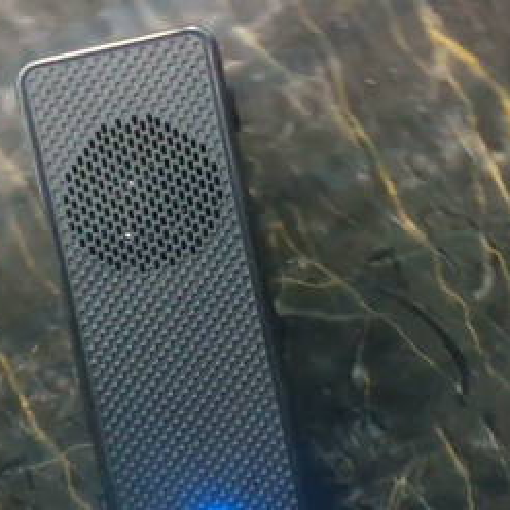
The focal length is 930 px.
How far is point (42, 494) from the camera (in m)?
0.323
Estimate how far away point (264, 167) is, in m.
0.316
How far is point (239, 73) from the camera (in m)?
0.315
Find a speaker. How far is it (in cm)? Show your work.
Location: (130, 114)
Endpoints: (76, 349), (271, 307)
Size in the image = sqrt((271 - 76)^2 + (349 - 307)^2) = 199 px
Physical size: about 5.0 cm
Depth = focal length * physical size / size in the image = 930 * 5.0 / 199 = 23.4 cm
